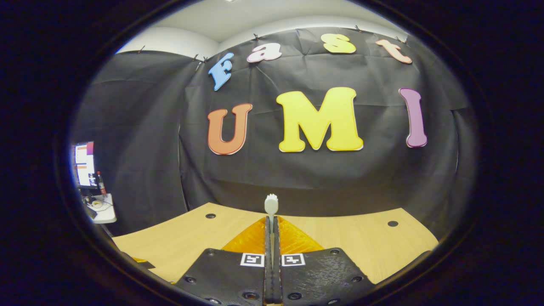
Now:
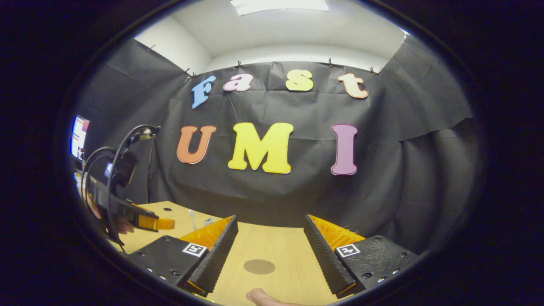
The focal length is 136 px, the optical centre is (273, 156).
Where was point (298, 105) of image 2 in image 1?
[349, 67]
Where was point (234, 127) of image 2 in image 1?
[278, 99]
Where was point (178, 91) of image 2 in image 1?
[192, 78]
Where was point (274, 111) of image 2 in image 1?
[323, 76]
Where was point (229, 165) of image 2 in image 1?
[281, 149]
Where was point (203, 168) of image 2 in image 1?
[246, 157]
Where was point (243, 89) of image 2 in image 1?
[274, 56]
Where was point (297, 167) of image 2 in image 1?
[369, 141]
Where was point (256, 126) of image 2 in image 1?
[307, 94]
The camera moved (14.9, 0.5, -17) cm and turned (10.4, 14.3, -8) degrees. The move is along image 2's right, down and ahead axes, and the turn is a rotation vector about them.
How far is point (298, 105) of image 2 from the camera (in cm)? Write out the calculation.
Match in image 1: (349, 67)
Lens distortion: too large to triangulate
Depth by eye ~ 80.0 cm
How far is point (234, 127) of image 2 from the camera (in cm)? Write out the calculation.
Match in image 1: (278, 99)
Lens distortion: too large to triangulate
Depth by eye ~ 82.7 cm
